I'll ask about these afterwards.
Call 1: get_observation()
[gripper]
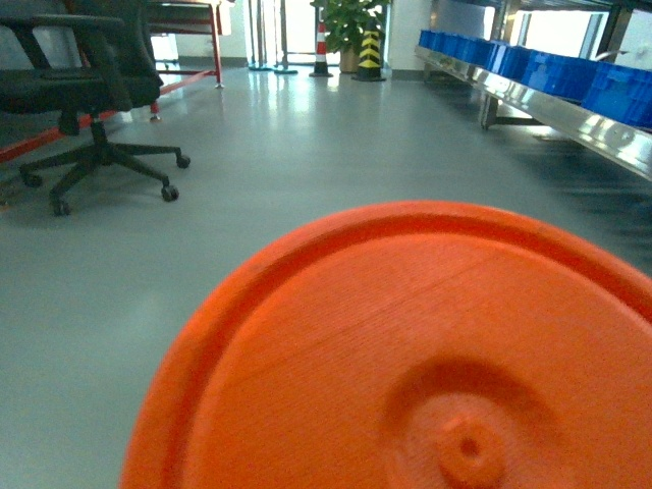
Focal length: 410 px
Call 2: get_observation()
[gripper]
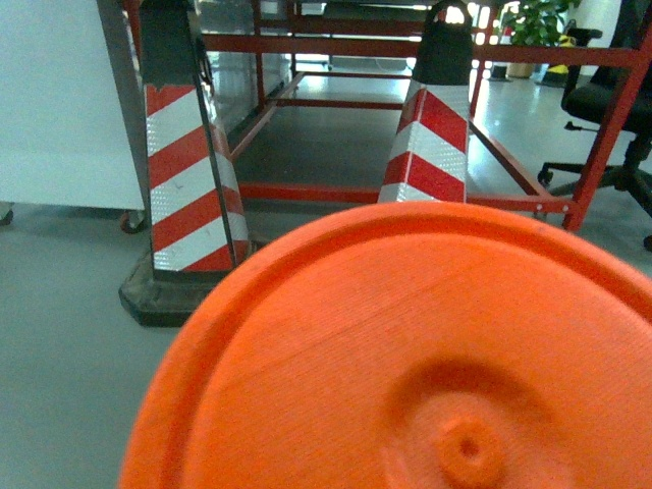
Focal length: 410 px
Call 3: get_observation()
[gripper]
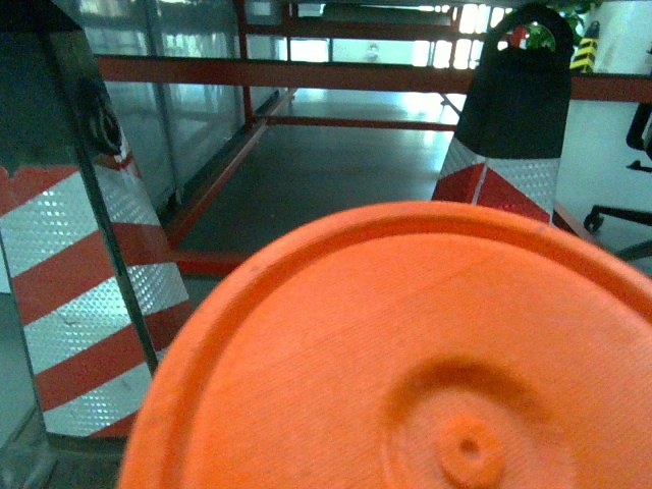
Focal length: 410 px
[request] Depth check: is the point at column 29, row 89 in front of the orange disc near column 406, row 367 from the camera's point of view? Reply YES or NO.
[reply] NO
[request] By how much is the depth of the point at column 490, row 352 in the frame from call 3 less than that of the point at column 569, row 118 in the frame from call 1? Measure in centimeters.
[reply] 138.4 centimetres
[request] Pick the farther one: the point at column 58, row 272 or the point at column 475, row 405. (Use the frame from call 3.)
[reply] the point at column 58, row 272
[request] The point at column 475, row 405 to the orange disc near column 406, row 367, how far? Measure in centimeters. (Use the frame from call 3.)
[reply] approx. 1.1 centimetres
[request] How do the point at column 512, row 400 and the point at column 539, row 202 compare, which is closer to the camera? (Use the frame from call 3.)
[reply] the point at column 512, row 400
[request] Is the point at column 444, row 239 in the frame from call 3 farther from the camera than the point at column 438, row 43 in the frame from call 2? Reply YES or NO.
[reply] NO
